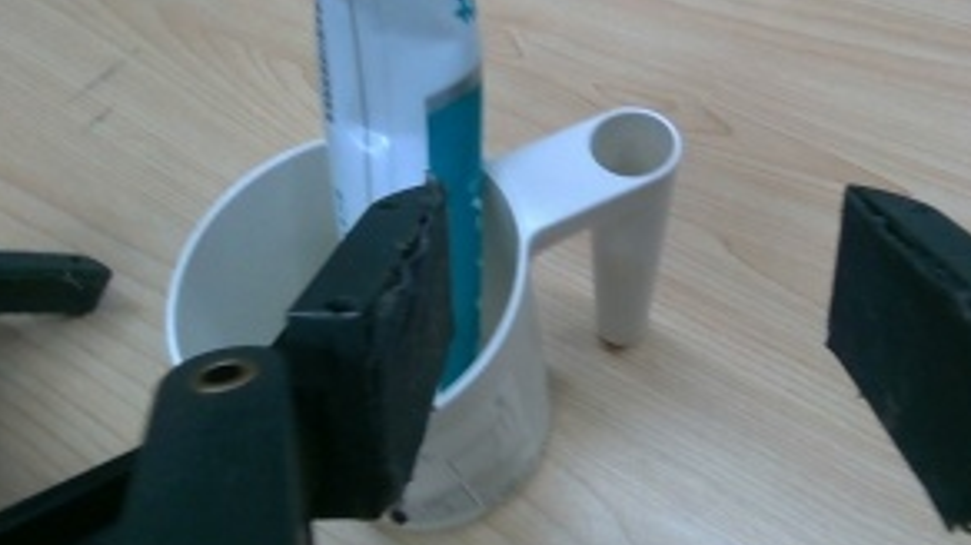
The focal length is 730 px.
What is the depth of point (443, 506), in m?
0.18
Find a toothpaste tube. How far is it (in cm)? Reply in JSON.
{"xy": [397, 31], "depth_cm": 14.0}
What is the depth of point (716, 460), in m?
0.22
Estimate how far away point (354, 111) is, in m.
0.15
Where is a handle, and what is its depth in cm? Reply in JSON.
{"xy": [590, 181], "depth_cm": 16.0}
